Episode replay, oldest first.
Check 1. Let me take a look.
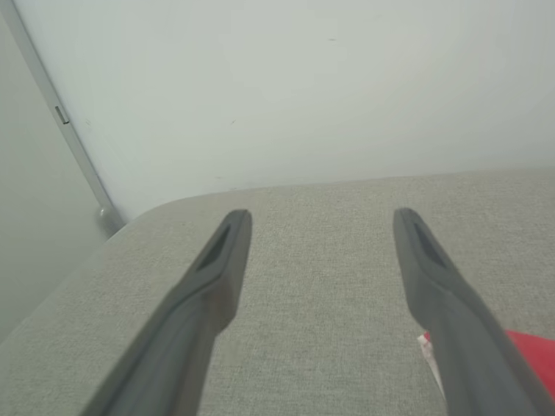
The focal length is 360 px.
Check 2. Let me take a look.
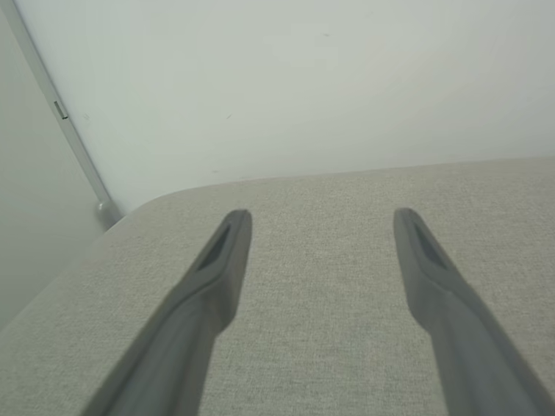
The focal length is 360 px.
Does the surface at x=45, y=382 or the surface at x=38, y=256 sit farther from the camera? surface at x=38, y=256
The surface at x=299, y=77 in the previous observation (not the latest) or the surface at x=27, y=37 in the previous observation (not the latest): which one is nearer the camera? surface at x=299, y=77 in the previous observation (not the latest)
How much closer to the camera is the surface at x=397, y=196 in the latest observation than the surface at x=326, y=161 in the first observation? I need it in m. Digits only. 0.297
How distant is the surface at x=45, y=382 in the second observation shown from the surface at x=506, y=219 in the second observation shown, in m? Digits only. 0.400
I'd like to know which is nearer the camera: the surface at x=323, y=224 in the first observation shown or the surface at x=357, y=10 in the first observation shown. surface at x=323, y=224 in the first observation shown
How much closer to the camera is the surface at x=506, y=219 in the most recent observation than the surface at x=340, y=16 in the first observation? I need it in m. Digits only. 0.242
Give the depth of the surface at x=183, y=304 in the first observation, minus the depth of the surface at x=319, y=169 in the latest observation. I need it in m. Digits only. -0.646
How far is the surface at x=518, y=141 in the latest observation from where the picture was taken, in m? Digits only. 0.581
